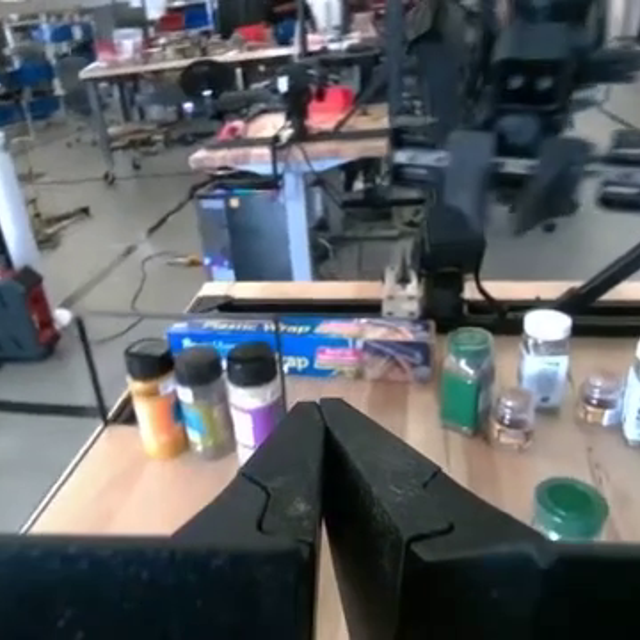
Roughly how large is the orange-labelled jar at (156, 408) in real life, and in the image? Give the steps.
Real size ≈ 11.5 cm
Opposite edges: (145, 340), (164, 458)
Size in pixels = √((164 − 145)² + (458 − 340)²) = 120 px
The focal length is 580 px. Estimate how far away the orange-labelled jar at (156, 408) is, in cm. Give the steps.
Depth = focal length × real size / size in pixels = 580 × 11.5 / 120 = 55.6 cm
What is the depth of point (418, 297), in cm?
84.5
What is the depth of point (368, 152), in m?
2.023
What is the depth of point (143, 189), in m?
4.747
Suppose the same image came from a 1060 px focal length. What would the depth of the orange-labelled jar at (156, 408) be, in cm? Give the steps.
Depth = focal length × real size / size in pixels = 1060 × 11.5 / 120 = 101.6 cm
